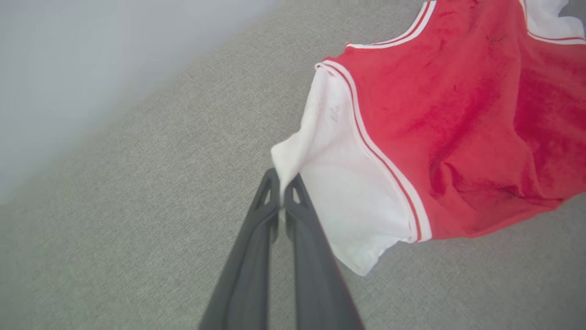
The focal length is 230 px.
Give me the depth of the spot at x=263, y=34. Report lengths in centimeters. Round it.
approximately 31 cm
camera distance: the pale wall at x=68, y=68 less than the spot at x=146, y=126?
no
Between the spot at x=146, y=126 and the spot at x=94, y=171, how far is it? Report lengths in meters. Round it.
approximately 0.08 m
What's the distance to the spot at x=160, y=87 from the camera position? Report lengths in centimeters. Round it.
approximately 31 cm
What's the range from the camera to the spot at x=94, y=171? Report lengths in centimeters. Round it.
approximately 26 cm
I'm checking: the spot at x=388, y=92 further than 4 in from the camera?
yes
